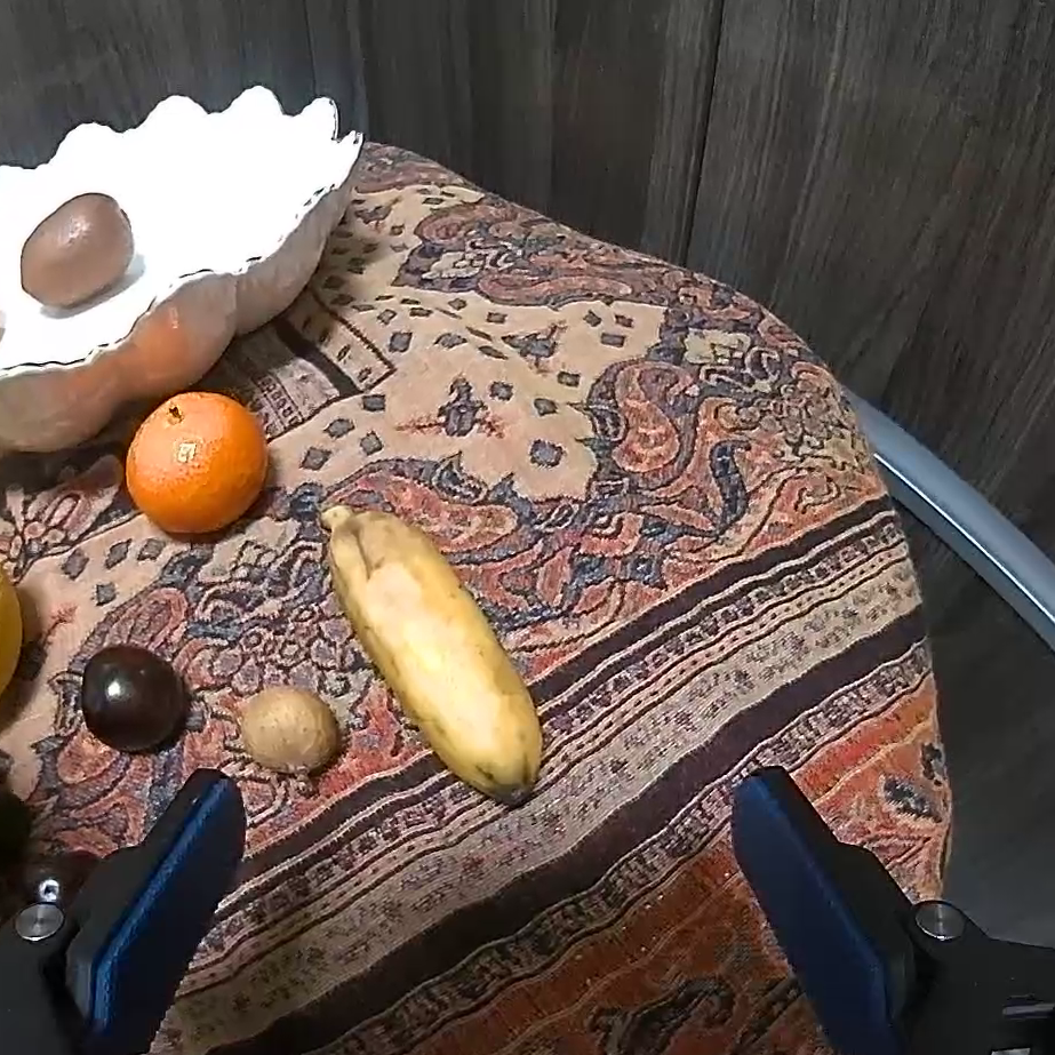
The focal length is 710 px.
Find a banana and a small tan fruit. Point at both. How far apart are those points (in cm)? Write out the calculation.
Banana: pixel (416, 621), depth ≈ 16.8 cm
Small tan fruit: pixel (289, 729), depth ≈ 15.8 cm
Offset across the image ≈ 3.9 cm
Depth offset = 16.8 − 15.8 = 1.0 cm
Straight-line distance = √(offset across the image² + depth offset²) = √(3.9² + 1.0²) = 4.0 cm
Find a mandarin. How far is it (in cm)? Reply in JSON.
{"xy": [200, 450], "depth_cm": 19.6}
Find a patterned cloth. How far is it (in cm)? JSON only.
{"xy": [461, 1033], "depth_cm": 13.1}
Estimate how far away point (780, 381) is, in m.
0.26
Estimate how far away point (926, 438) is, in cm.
29.7
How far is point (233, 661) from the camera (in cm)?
18.9
